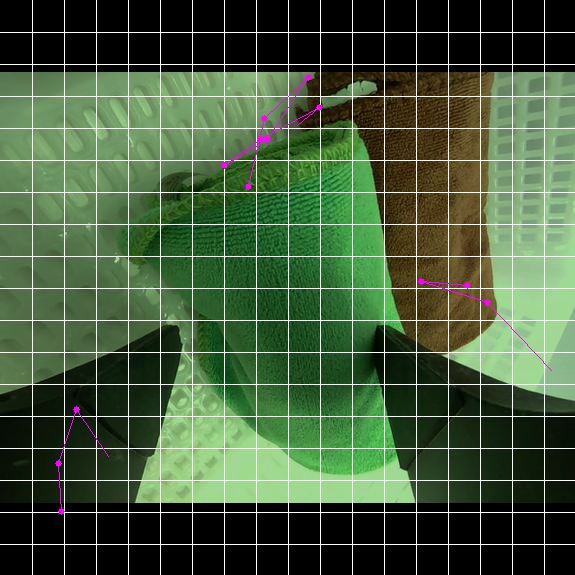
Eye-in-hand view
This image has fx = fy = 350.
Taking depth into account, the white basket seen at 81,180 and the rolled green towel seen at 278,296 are 8 cm apart.
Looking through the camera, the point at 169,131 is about 14 cm away.
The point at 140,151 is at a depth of 13 cm.
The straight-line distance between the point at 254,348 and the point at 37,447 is 6 cm.
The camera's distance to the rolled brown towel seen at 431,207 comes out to 15 cm.
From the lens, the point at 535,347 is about 22 cm away.
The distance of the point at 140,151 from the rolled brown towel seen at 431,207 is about 12 cm.
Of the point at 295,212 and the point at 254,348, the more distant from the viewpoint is the point at 254,348.
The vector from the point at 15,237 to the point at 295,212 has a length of 9 cm.
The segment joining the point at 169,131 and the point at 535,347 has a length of 24 cm.
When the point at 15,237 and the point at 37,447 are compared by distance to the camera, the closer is the point at 37,447.
